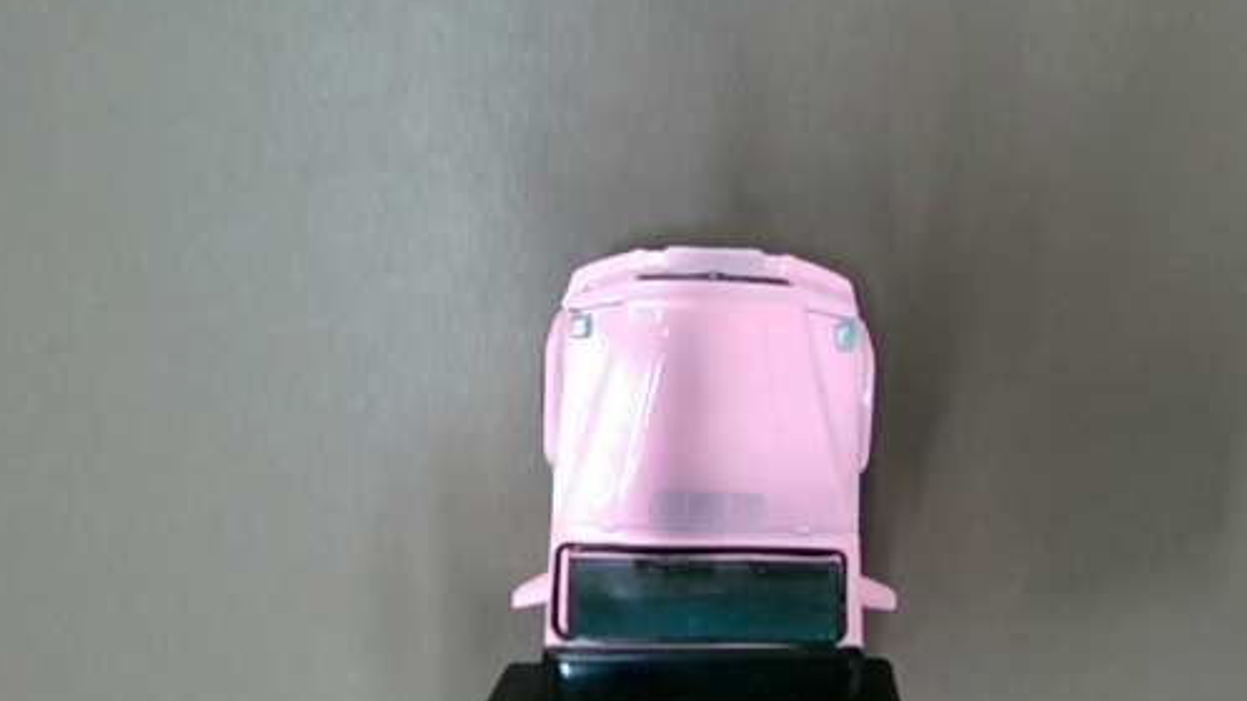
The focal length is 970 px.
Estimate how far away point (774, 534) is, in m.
0.14
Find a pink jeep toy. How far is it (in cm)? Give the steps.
Position in the image: (707, 371)
Edge pixels: (703, 249), (703, 644)
Size in pixels = 644 - 249 = 395 px
True size ~ 5.7 cm
Distance from the camera = focal length * true size / size in pixels = 970 * 5.7 / 395 = 14.0 cm
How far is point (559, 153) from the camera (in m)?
0.16
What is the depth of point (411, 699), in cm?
17.7
